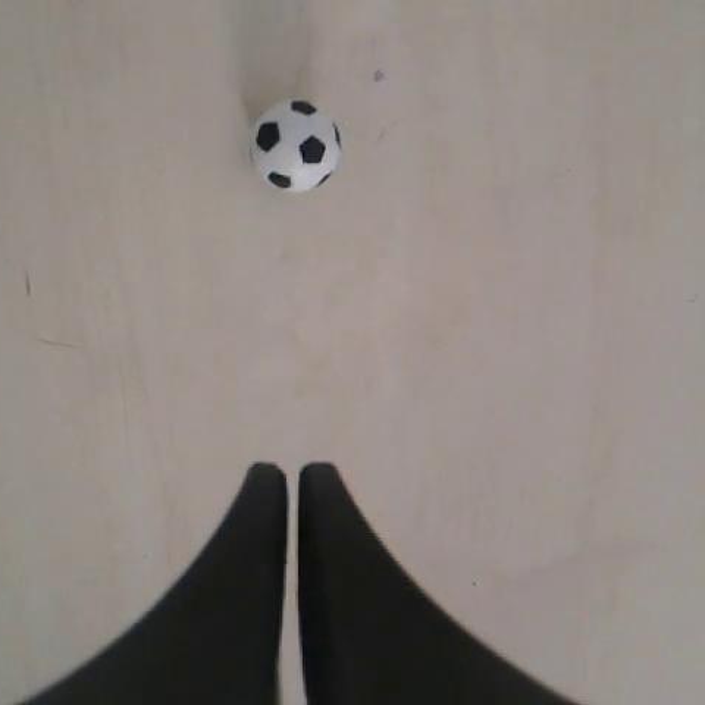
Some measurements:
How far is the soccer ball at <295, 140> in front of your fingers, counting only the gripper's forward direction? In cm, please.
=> 16.9
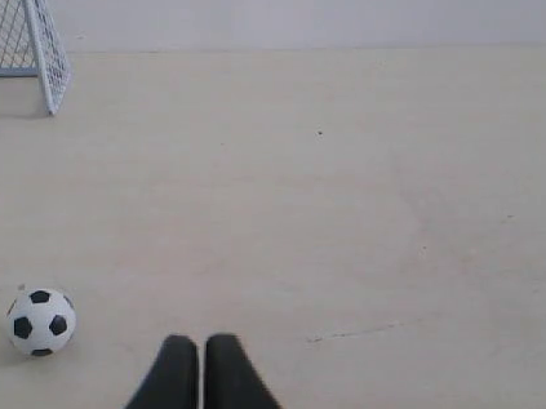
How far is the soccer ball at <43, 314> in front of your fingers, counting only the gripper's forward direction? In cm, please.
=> 18.7
